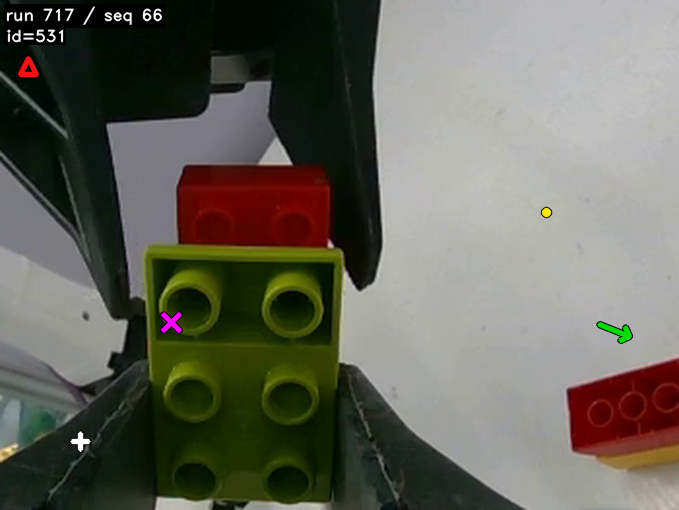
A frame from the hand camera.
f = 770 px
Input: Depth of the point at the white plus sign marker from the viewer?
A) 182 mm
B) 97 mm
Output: B
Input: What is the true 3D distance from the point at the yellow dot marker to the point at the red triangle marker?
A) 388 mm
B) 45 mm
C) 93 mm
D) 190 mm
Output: A
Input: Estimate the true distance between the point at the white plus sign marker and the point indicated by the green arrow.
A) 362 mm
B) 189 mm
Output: A
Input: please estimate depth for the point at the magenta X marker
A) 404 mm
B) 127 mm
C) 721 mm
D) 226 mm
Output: B
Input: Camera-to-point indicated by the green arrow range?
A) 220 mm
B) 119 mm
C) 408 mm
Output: C
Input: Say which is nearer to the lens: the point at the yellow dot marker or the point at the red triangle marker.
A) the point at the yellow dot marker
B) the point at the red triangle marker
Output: B
